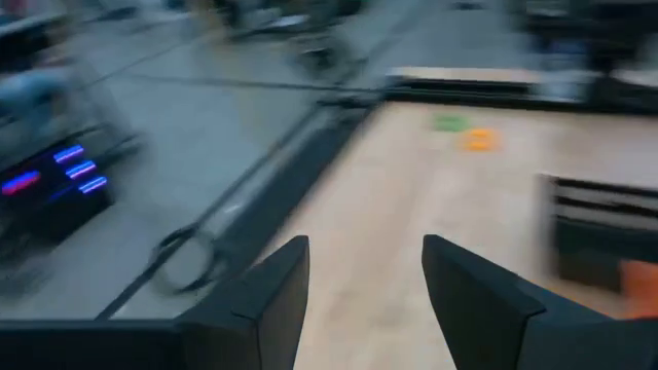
**Question:** From this vantage point, how far off is the surface at (242, 20)?
1. 4.48 metres
2. 7.75 metres
3. 13.40 metres
**Answer:** 1

**Question:** Which one's nearer, the surface at (559, 113) or the surface at (467, 52)?
1. the surface at (559, 113)
2. the surface at (467, 52)
**Answer:** 1

**Question:** What depth would a depth sensor at the camera report for the surface at (333, 264)?
1. 1.43 metres
2. 0.40 metres
3. 2.70 metres
4. 0.75 metres
**Answer:** 2

**Question:** Which is further off, the surface at (325, 75) or the surface at (564, 306)?
1. the surface at (325, 75)
2. the surface at (564, 306)
**Answer:** 1

**Question:** Estimate the distance from the camera to the surface at (290, 130).
1. 5.29 metres
2. 2.43 metres
**Answer:** 2

**Question:** Straight-line distance, the surface at (242, 20) to the surface at (333, 264)?
1. 23.05 metres
2. 4.87 metres
3. 10.60 metres
**Answer:** 2

